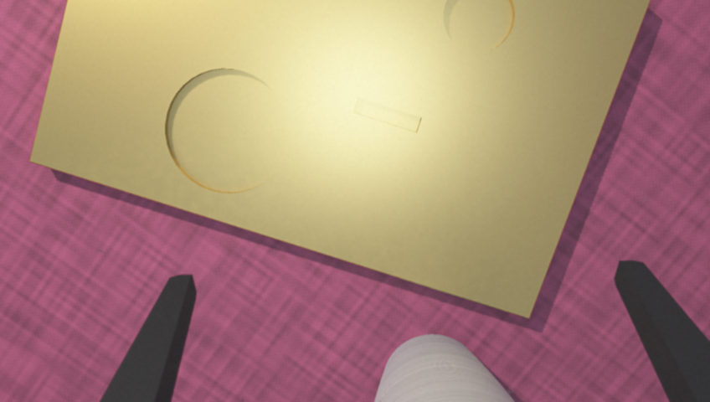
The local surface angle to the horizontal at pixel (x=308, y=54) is 0°.
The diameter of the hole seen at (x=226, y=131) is 0.05 m.
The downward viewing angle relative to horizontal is 81°.
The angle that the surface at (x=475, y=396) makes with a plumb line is 4°.
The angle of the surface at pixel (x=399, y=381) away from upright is 7°.
